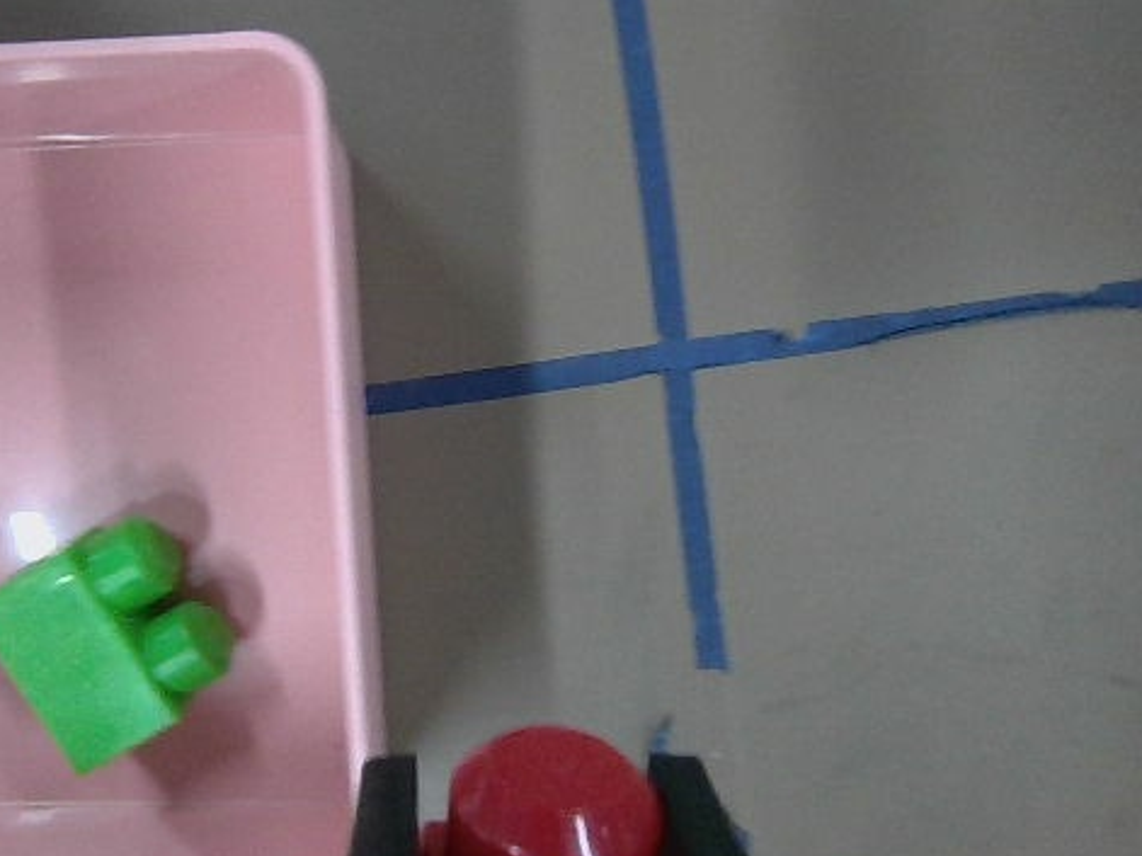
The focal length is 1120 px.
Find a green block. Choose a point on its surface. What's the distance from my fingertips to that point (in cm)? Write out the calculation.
Where the fingertips would meet: pixel (534, 833), depth ≈ 16.0 cm
Green block: pixel (86, 631), depth ≈ 31.7 cm
Ahead = object depth − fingertip depth = 31.7 − 16.0 = 15.7 cm
Right of the fingertips ≈ -11.6 cm
Down from the fingertips ≈ 0.2 cm
Straight-line distance = √(ahead² + right² + down²) = √(15.7² + (-11.6)² + 0.2²) = 19.5 cm
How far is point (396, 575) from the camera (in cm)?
34.6
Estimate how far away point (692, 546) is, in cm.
34.2
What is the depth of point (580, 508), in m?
0.341
